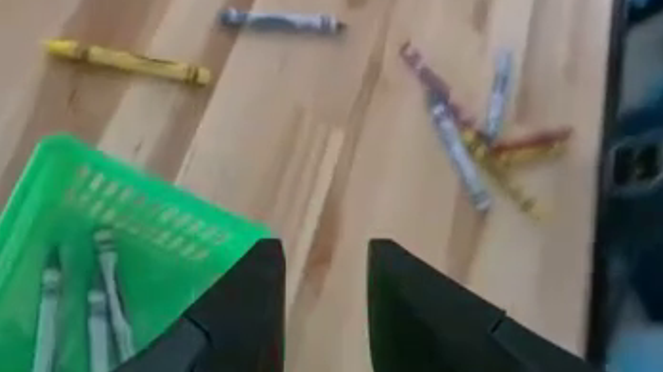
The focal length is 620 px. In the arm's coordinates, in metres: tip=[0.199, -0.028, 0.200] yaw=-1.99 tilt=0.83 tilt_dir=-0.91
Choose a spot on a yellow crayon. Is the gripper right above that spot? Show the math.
Yellow crayon: at (187, 73)
Going straight down, the gripper lands at: (94, 346)
Offset right in the picture ≈ 0.036 m
Offset up in the picture ≈ 0.151 m
Picture right, in the arm's axes = (cos(yaw), sin(yaw)) = (cos(-1.99), sin(-1.99)) = (-0.407, -0.913)
Picture up, in the arm's axes = (-sin(yaw), cos(yaw)) = (0.913, -0.407)
Move = offset right × picture right + offset up × picture up = 0.036 × (-0.407, -0.913) + 0.151 × (0.913, -0.407) = (0.123, -0.094) m
Target = tip + move = (0.199, -0.028) + (0.123, -0.094) = (0.322, -0.122) m
Distance to move = √(0.123² + (-0.094)²) = 0.155 m
Lined up (within 0.02 m)? 0.155 ≥ 0.02, so no
